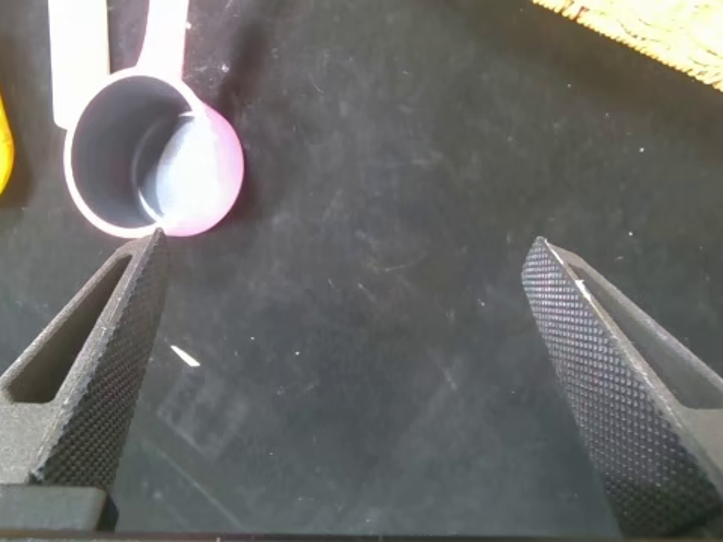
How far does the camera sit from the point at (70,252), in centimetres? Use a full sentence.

In this image, the depth of the point at (70,252) is roughly 31 cm.

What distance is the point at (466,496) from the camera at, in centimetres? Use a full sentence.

Along the camera's viewing axis, the point at (466,496) is 27 cm out.

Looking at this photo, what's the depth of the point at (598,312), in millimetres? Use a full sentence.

In camera coordinates, the point at (598,312) has a depth of 99 mm.

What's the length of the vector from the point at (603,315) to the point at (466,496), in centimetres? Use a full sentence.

Measured in 3D, the distance from the point at (603,315) to the point at (466,496) is 20 cm.

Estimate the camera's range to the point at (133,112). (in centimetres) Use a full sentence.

In camera coordinates, the point at (133,112) has a depth of 28 cm.

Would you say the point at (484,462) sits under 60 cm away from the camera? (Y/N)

Y

